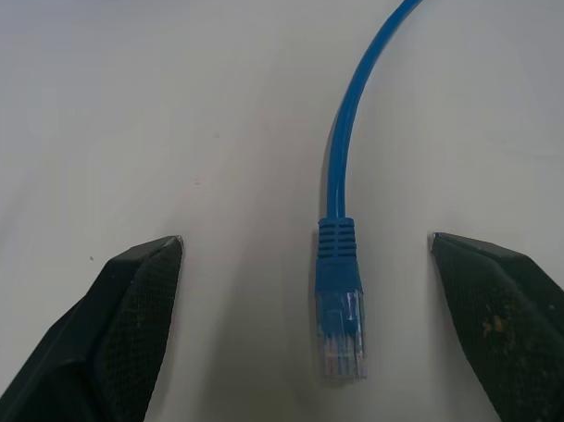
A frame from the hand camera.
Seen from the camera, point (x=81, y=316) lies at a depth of 0.062 m.
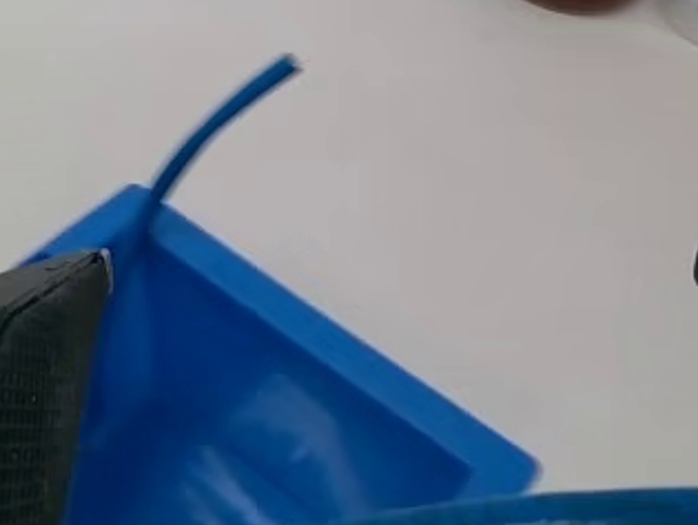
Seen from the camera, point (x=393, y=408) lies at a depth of 0.195 m.
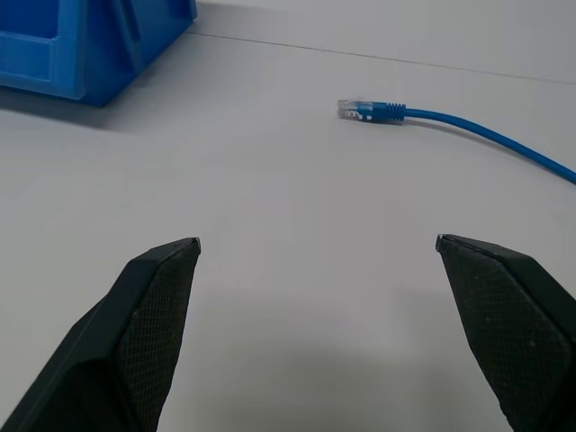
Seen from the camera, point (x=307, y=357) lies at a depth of 0.098 m.
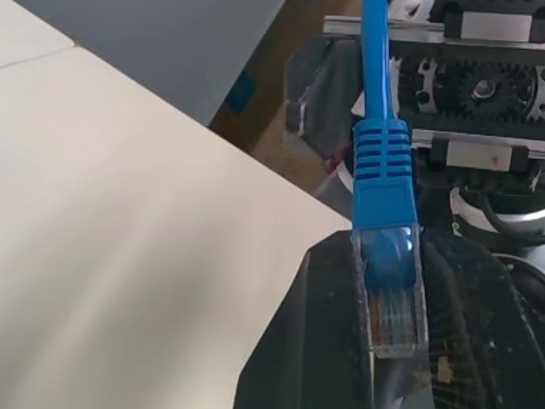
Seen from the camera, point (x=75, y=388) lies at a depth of 0.294 m.
